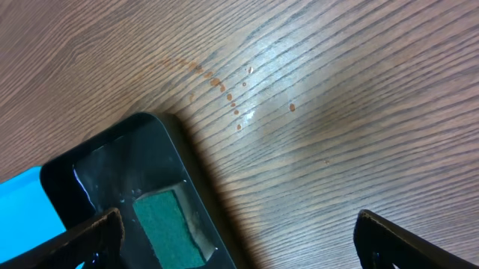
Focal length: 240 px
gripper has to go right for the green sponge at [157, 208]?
no

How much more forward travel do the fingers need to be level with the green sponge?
approximately 13.0 cm

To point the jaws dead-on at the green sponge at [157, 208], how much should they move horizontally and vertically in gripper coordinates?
8.6 cm to the left, then 11.0 cm down

